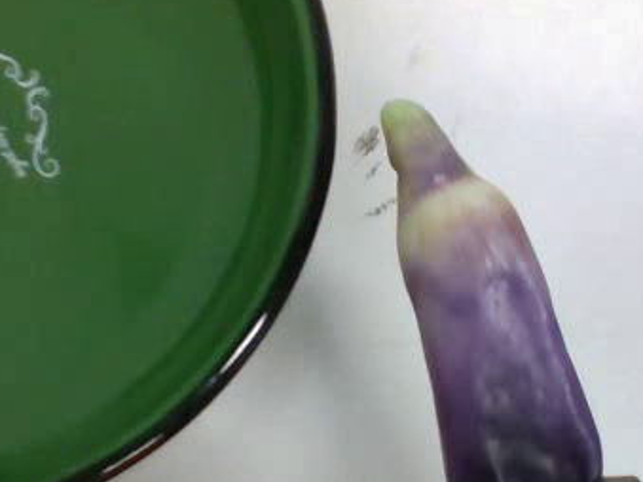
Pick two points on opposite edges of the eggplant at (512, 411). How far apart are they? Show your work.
True size ≈ 2.5 cm
Edge pixels: (438, 427), (585, 397)
Size in the image = √((585 − 438)² + (427 − 397)²) = 150 px
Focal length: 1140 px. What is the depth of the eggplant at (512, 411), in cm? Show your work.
Distance = focal length × true size / size in the image = 1140 × 2.5 / 150 = 19.0 cm
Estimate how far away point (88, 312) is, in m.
0.312
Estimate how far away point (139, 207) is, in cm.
31.7
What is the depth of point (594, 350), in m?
0.309
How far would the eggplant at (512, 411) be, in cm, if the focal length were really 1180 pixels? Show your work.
Distance = focal length × true size / size in the image = 1180 × 2.5 / 150 = 19.7 cm
